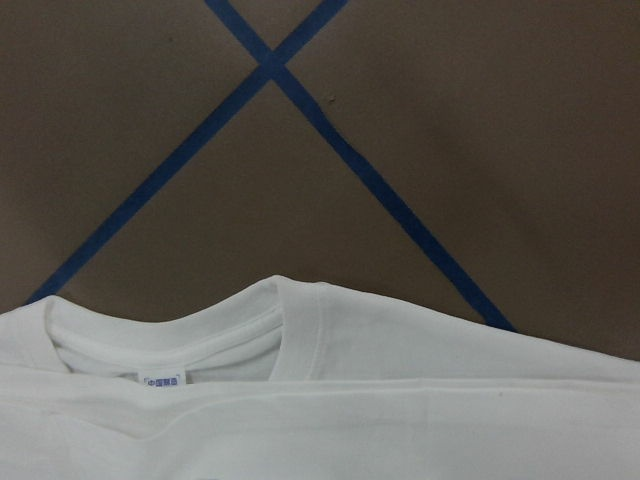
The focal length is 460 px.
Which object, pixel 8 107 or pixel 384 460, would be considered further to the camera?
pixel 8 107

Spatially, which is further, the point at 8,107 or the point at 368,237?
the point at 8,107

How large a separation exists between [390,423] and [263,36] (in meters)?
0.219

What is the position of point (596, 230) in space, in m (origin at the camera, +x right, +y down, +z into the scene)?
(0.144, -0.004, 0.241)

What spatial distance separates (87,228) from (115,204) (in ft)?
0.078

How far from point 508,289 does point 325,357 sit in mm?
105

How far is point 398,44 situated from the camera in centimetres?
24.7

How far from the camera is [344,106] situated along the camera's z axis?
0.254 meters

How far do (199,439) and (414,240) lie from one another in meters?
0.159

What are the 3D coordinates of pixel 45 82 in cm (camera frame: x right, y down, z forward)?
(-16.5, -9.4, 27.6)

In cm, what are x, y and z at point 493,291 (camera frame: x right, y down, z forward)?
(9.3, 2.9, 25.1)

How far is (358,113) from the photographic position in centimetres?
25.3

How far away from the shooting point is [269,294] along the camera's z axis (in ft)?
0.858

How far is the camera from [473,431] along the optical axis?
235mm

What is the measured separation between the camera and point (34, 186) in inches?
11.10

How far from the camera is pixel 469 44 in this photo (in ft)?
0.793

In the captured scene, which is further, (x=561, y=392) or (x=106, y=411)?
(x=106, y=411)

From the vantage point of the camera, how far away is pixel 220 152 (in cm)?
26.6

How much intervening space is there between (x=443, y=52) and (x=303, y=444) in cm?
21.8

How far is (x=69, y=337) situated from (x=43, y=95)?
147mm

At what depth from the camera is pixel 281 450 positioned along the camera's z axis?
0.240 meters
